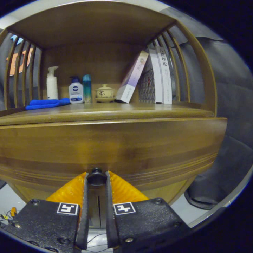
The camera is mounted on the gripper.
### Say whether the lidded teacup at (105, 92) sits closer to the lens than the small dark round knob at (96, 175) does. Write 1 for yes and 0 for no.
0

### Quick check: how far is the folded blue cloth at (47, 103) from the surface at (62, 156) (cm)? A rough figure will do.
28 centimeters

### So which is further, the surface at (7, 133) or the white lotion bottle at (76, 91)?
The white lotion bottle at (76, 91)

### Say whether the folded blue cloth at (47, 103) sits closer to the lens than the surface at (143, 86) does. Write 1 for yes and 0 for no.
1

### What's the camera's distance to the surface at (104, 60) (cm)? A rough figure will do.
43 centimeters

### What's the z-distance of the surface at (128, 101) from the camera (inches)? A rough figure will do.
14 inches

